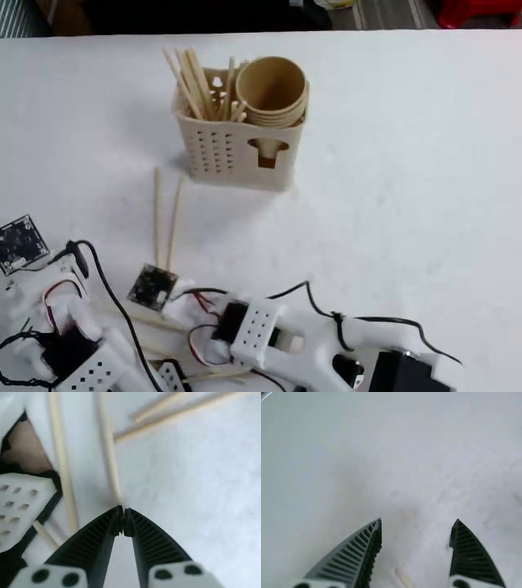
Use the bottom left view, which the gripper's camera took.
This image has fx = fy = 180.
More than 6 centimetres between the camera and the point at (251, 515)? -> Yep.
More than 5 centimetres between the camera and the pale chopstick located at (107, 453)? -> Yep.
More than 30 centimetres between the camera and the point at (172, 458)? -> Nope.
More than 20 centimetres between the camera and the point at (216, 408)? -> Nope.
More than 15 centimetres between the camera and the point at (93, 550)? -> Nope.
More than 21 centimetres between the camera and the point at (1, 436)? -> Nope.
